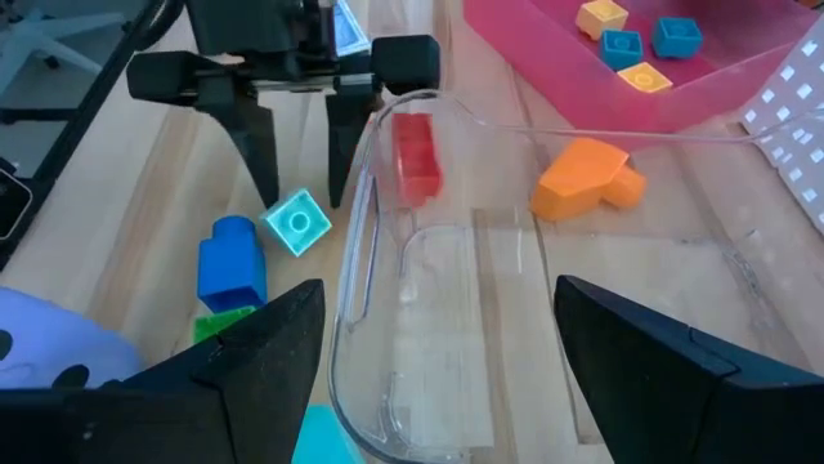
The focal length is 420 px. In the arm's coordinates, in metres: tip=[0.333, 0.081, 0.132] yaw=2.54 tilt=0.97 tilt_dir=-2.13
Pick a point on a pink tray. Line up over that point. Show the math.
Pink tray: pixel (753, 30)
Spot straight below the gripper: (448, 417)
Error right in the image ≈ 0.275 m
Error up in the image ≈ 0.293 m
Image right, in the arm's axes = (cos(yaw), sin(yaw)) = (cos(2.54), sin(2.54)) = (-0.824, 0.566)
Image up, in the arm's axes = (-sin(yaw), cos(yaw)) = (-0.566, -0.824)
Move = error right · image right + error up · image up = 0.275 · (-0.824, 0.566) + 0.293 · (-0.566, -0.824) = (-0.392, -0.086) m
Goal = tip + move = (0.333, 0.081) + (-0.392, -0.086) = (-0.059, -0.005) m
Distance to move = √((-0.392)² + (-0.086)²) = 0.401 m
Lined up already (within 0.02 m)? 0.401 ≥ 0.02, so no
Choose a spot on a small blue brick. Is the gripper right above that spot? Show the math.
Small blue brick: pixel (296, 221)
Spot straight below the gripper: (448, 417)
Error right in the image ≈ -0.091 m
Error up in the image ≈ 0.112 m
Image right, in the arm's axes = (cos(yaw), sin(yaw)) = (cos(2.54), sin(2.54)) = (-0.824, 0.566)
Image up, in the arm's axes = (-sin(yaw), cos(yaw)) = (-0.566, -0.824)
Move = error right · image right + error up · image up = -0.091 · (-0.824, 0.566) + 0.112 · (-0.566, -0.824) = (0.012, -0.144) m
Goal = tip + move = (0.333, 0.081) + (0.012, -0.144) = (0.345, -0.063) m
Distance to move = √(0.012² + (-0.144)²) = 0.144 m
Lined up (within 0.02 m)? 0.144 ≥ 0.02, so no
